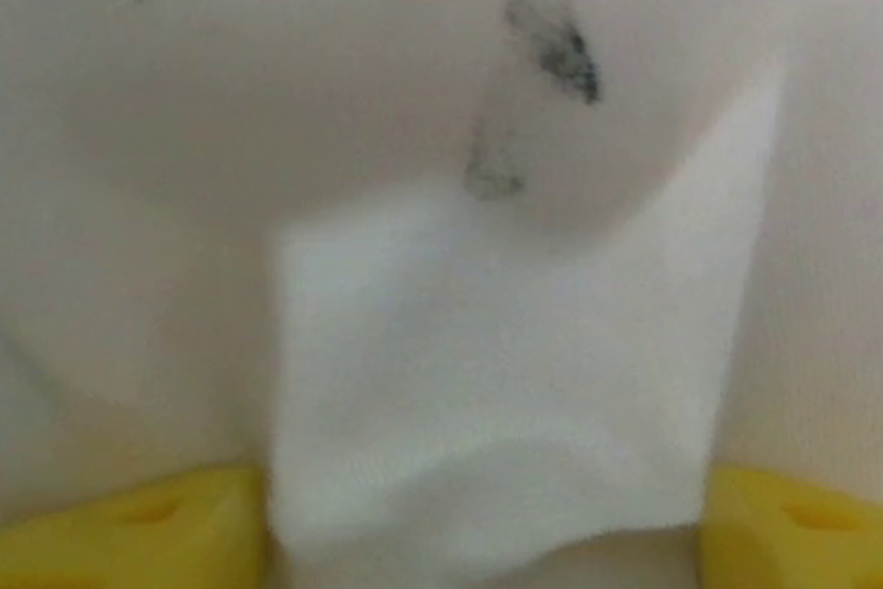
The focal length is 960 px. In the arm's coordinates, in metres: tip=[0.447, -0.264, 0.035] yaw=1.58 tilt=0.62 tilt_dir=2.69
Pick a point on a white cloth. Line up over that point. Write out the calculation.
White cloth: at (480, 57)
Spot straight below the gripper: (480, 521)
Gap right in the picture: about 0.000 m
Gap up in the picture: about 0.045 m
Picture right, in the arm's axes = (cos(yaw), sin(yaw)) = (cos(1.58), sin(1.58)) = (-0.009, 1.000)
Picture up, in the arm's axes = (-sin(yaw), cos(yaw)) = (-1.000, -0.009)
Move = gap right * picture right + gap up * picture up = 0.000 * (-0.009, 1.000) + 0.045 * (-1.000, -0.009) = (-0.045, 0.000) m
Target = tip + move = (0.447, -0.264) + (-0.045, 0.000) = (0.402, -0.264) m
Distance to move = sqrt((-0.045)^2 + 0.000^2) = 0.045 m
Lined up before moving (within 0.02 m)? 0.045 >= 0.02, so no
